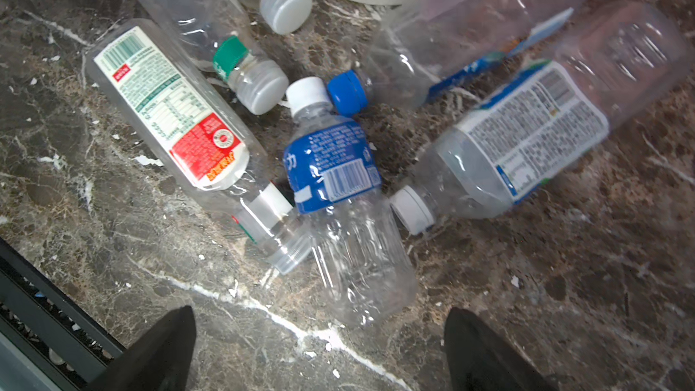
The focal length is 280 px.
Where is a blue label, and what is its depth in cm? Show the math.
Pixel: (330, 167)
Edge pixels: (289, 180), (371, 152)
Size in the image = √((371 − 289)² + (180 − 152)²) = 87 px
Physical size ≈ 5.9 cm
Distance from the camera = focal length × physical size ÷ size in the image = 280 × 5.9 ÷ 87 = 19.0 cm
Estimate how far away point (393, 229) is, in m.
0.196
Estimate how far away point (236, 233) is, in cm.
25.1
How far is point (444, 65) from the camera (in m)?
0.188
